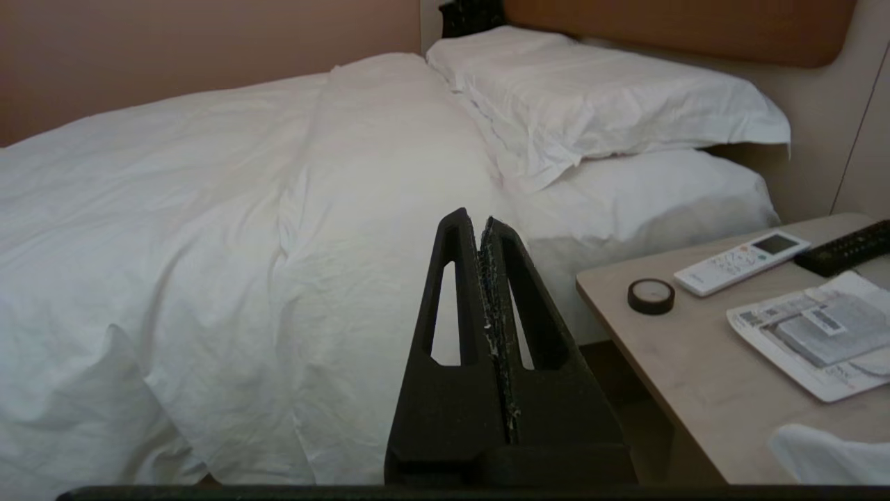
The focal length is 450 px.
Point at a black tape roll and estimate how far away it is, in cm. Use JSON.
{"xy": [650, 296], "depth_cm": 57.8}
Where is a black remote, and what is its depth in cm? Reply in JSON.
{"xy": [844, 248], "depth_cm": 59.9}
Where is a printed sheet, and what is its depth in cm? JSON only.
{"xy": [807, 335], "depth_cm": 47.3}
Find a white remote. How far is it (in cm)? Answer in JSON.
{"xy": [741, 261], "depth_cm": 60.0}
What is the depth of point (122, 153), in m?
1.198
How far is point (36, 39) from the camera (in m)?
2.357
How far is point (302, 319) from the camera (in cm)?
60.0
